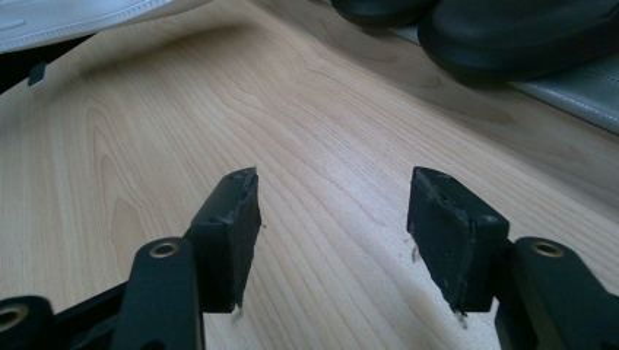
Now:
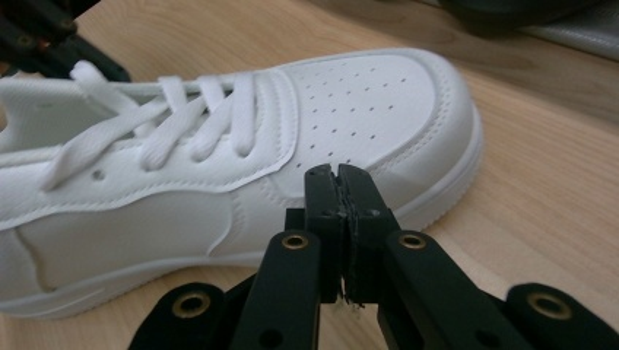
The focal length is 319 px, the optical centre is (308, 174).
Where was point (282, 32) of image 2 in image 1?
[279, 62]
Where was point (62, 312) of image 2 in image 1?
hidden
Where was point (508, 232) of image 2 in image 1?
hidden
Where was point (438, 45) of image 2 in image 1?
[423, 90]
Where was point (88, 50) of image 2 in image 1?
moved
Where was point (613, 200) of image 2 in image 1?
hidden
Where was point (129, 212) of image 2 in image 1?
moved
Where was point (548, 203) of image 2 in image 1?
hidden
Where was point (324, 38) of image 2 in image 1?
[317, 71]
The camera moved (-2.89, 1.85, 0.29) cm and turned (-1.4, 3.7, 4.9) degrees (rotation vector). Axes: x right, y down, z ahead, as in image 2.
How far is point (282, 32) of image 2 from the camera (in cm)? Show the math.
Same point in image 1: (279, 62)
Lens distortion: small
With the camera's turn undone = (279, 62) rotated by (1.4, -3.7, -4.9) degrees = (248, 56)
Disparity in x = 248 - 282 = -34 px
Pixels from centre = 248 - 308 = -60 px
Depth = (focal length × move right - pixels from centre × move ahead) / disparity = (319 × (-2.89) - (-60) × 0.29) / (-34) = (-921.91 - (-17.4)) / (-34) = -904.51 / (-34) = 26.6 cm
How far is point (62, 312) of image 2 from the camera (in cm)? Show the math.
Same point in image 1: hidden, so can't triangulate
Depth ≈ 17.0 cm
